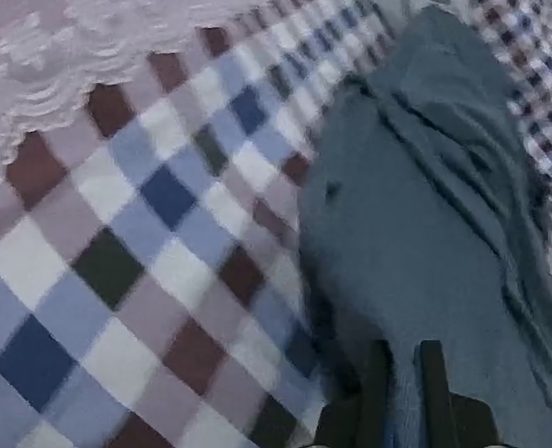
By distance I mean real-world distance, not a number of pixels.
Input: Can you measure point 76,353 to point 501,202?
Output: It's about 42.7 cm.
Input: How far away from the viewer does point 501,202 sit?
Output: About 47.6 cm.
Input: Please compare point 76,353 and point 282,413 and say which is nearer to the camera.
Output: point 76,353
Input: Calculate the distance from point 282,413 to point 107,206.
Output: Estimated: 11.8 cm.
Input: How far is point 268,424 located from point 188,281?
Output: roughly 7.1 cm
Input: Say the depth of point 188,281.
Output: Around 21.8 cm.
Input: how about point 107,206, is it farther than 42 cm from the camera
Output: Nope
